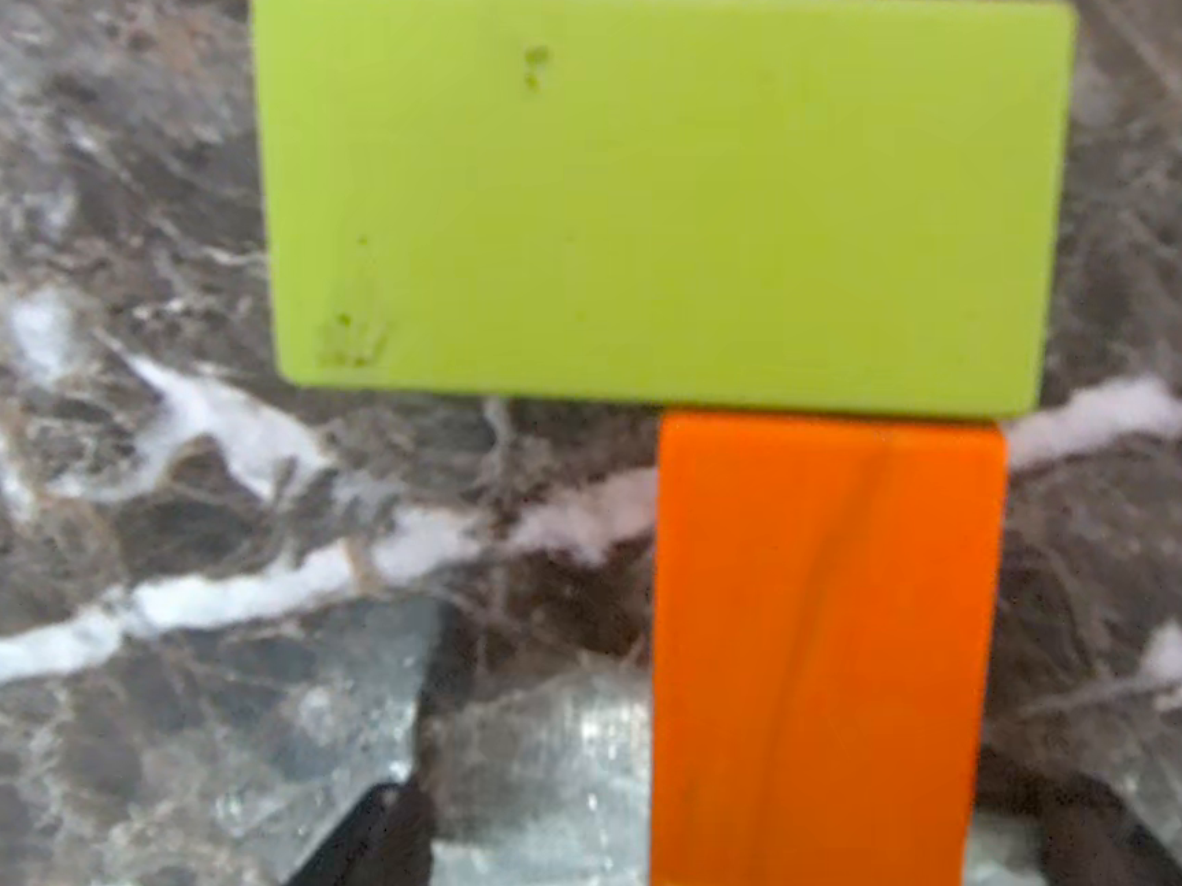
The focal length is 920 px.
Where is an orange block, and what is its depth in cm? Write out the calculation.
Position in the image: (826, 525)
Edge pixels: (655, 771), (972, 783)
Size in the image = sqrt((972 - 655)^2 + (783 - 771)^2) = 317 px
Actual size: about 2.7 cm
Depth = focal length * actual size / size in the image = 920 * 2.7 / 317 = 7.8 cm
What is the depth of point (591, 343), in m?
0.07
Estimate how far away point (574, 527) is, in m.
0.09
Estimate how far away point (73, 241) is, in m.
0.09
